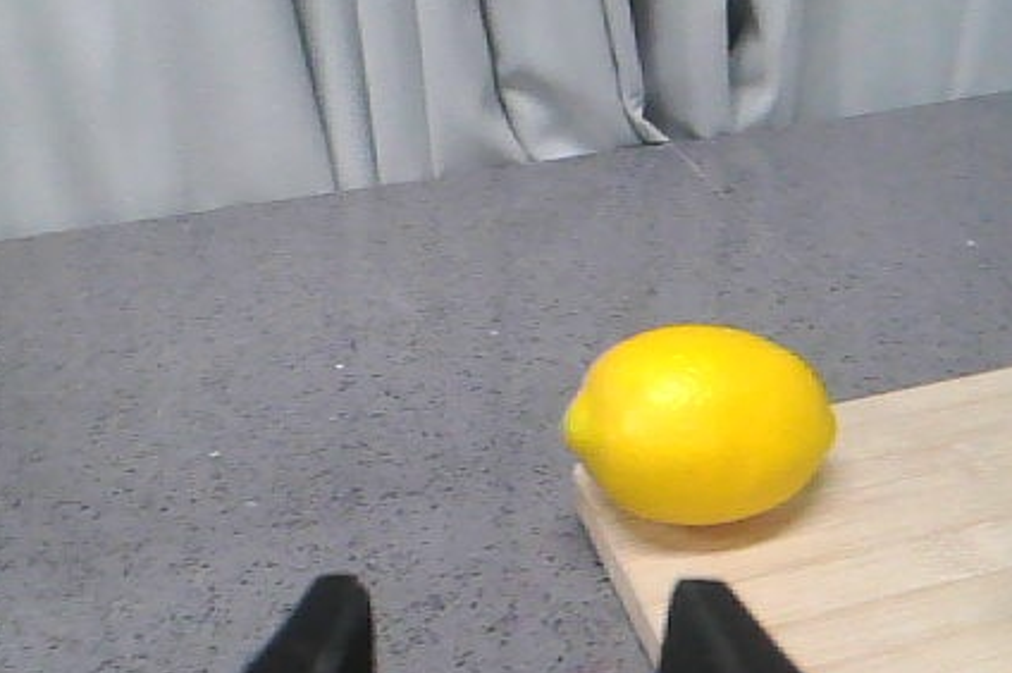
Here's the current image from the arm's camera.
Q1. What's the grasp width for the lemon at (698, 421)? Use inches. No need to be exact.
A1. 3 in

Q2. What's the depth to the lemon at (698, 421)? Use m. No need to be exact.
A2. 0.35 m

